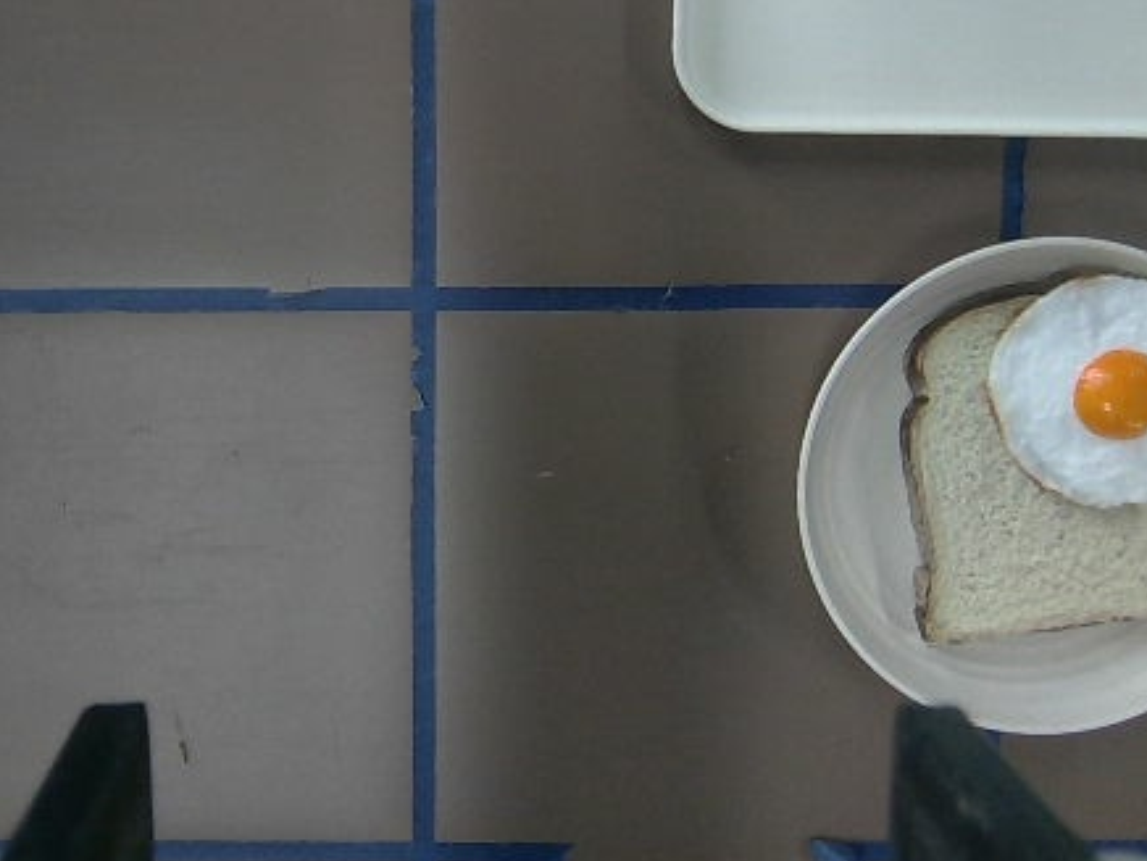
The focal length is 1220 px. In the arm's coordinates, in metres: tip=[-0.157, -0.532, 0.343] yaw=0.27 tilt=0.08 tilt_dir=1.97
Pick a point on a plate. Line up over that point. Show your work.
Plate: pixel (858, 556)
Spot straight below the gripper: (464, 407)
Offset right in the picture ≈ 0.159 m
Offset up in the picture ≈ -0.064 m
Picture right, in the arm's axes = (cos(yaw), sin(yaw)) = (cos(0.27), sin(0.27)) = (0.964, 0.267)
Picture up, in the arm's axes = (-sin(yaw), cos(yaw)) = (-0.267, 0.964)
Move = offset right × picture right + offset up × picture up = 0.159 × (0.964, 0.267) + (-0.064) × (-0.267, 0.964) = (0.170, -0.019) m
Target = tip + move = (-0.157, -0.532) + (0.170, -0.019) = (0.013, -0.551) m
Length of the move = √(0.170² + (-0.019)²) = 0.171 m
Lined up to begin with (within 0.02 m)? 0.171 ≥ 0.02, so no
